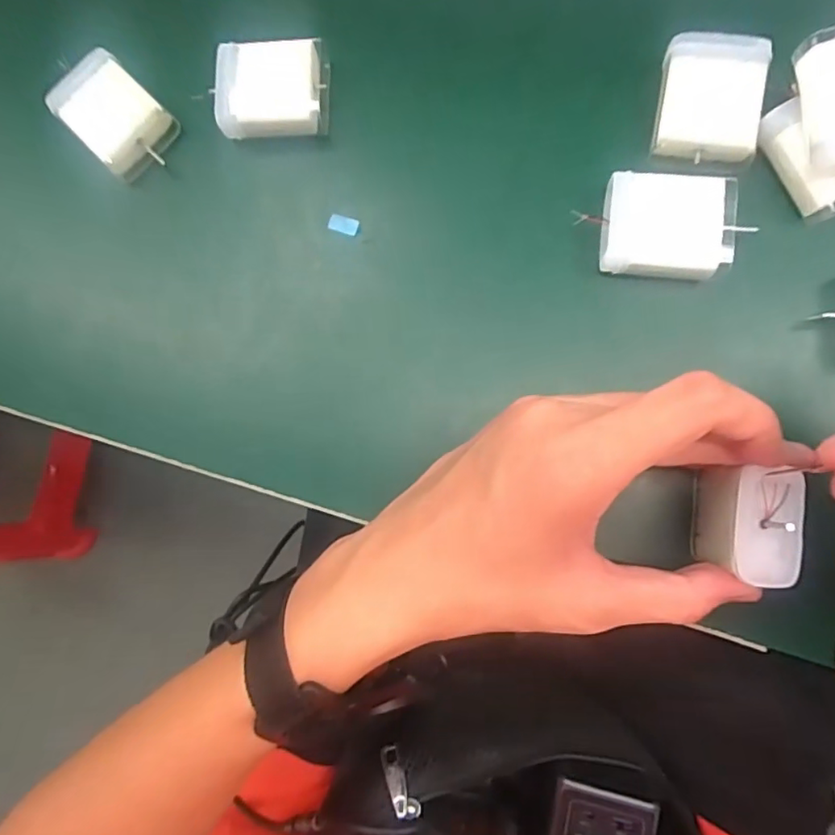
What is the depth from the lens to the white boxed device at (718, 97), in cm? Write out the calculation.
Edge pixels: (714, 33), (696, 164)
True size parallel to the image plane ≈ 5.8 cm
Size in pixels = √((714 − 696)² + (164 − 33)²) = 132 px
Focal length ≈ 560 px
Depth = focal length × true size / size in pixels = 560 × 5.8 / 132 = 24.6 cm
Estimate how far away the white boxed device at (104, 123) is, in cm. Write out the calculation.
Edge pixels: (70, 70), (164, 165)
True size parallel to the image plane ≈ 6.7 cm
Size in pixels = √((164 − 70)² + (165 − 70)²) = 134 px
Depth = focal length × true size / size in pixels = 560 × 6.7 / 134 = 28.0 cm
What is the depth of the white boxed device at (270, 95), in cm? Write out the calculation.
Edge pixels: (210, 89), (329, 88)
True size parallel to the image plane ≈ 5.7 cm
Size in pixels = √((329 − 210)² + (89 − 88)²) = 119 px
Depth = focal length × true size / size in pixels = 560 × 5.7 / 119 = 26.8 cm
